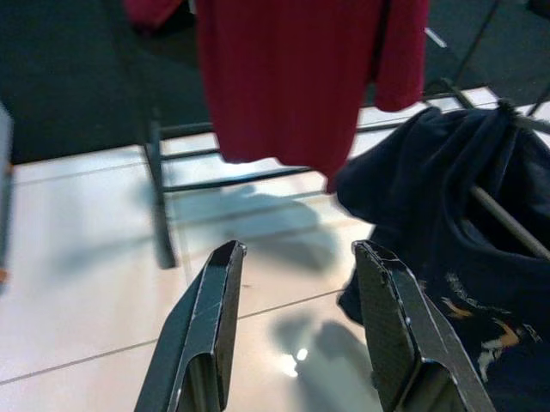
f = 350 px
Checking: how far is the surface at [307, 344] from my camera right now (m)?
Approx. 0.792 metres
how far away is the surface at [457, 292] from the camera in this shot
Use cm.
Approx. 34.8 centimetres
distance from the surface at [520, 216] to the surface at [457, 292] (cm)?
Approx. 9.4 centimetres
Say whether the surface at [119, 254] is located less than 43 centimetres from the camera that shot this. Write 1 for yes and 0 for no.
0
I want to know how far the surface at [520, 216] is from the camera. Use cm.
Approx. 30.8 centimetres
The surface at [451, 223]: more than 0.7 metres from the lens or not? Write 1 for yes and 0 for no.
0
